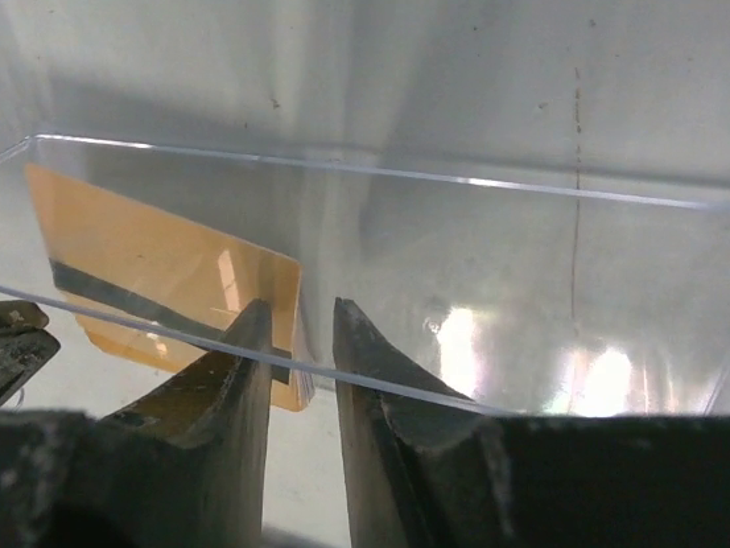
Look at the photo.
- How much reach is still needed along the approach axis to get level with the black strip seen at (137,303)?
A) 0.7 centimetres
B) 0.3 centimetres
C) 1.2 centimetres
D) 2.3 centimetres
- D) 2.3 centimetres
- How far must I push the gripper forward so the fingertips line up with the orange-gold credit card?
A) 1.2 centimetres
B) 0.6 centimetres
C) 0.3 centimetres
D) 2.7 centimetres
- D) 2.7 centimetres
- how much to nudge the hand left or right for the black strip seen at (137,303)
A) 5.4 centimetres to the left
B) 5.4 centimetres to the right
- A) 5.4 centimetres to the left
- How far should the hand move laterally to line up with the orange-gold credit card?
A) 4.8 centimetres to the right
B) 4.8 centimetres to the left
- B) 4.8 centimetres to the left
